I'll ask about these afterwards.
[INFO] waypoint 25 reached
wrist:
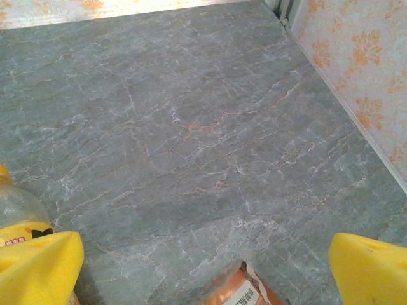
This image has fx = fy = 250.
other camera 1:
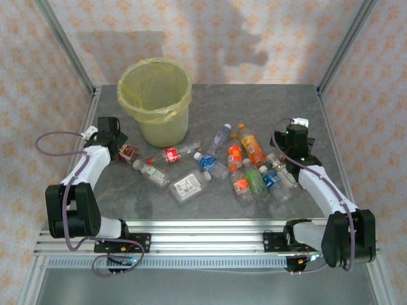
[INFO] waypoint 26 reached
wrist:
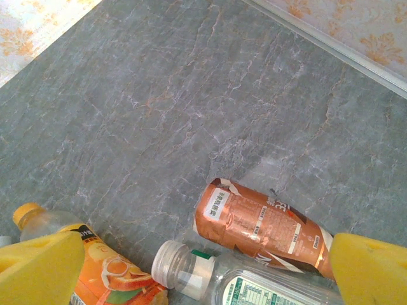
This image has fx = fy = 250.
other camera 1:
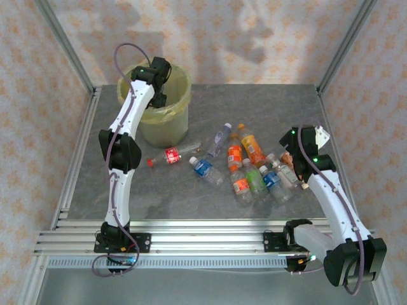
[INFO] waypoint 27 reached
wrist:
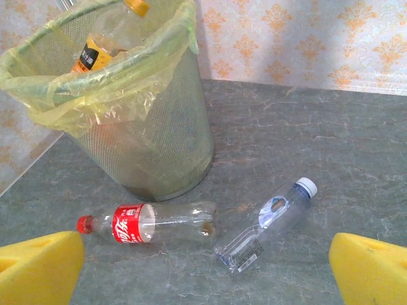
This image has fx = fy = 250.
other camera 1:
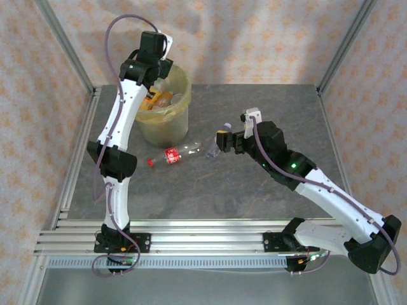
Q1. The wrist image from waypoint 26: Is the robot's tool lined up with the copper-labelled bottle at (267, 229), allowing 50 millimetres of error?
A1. no

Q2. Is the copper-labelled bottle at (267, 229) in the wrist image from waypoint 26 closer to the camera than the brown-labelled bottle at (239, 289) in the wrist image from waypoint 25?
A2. no

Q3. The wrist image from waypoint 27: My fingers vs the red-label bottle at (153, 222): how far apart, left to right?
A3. left by 82 millimetres

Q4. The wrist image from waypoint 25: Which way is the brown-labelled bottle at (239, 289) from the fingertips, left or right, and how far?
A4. right by 21 millimetres

